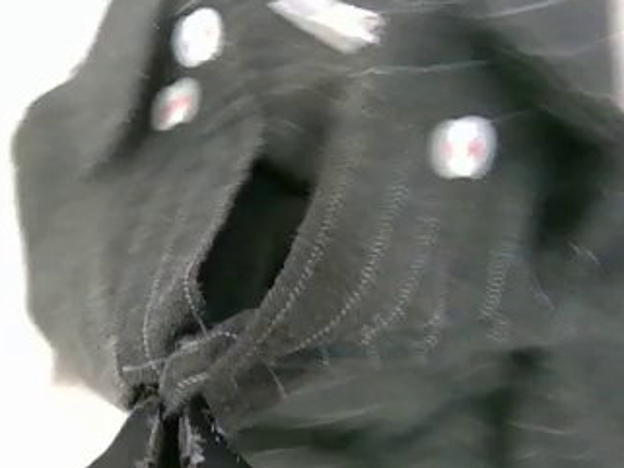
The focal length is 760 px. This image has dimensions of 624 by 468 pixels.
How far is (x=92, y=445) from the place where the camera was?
1.043 feet

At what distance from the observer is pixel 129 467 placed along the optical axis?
0.326ft

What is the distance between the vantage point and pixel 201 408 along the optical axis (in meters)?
0.134

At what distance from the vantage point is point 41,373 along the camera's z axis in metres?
0.327
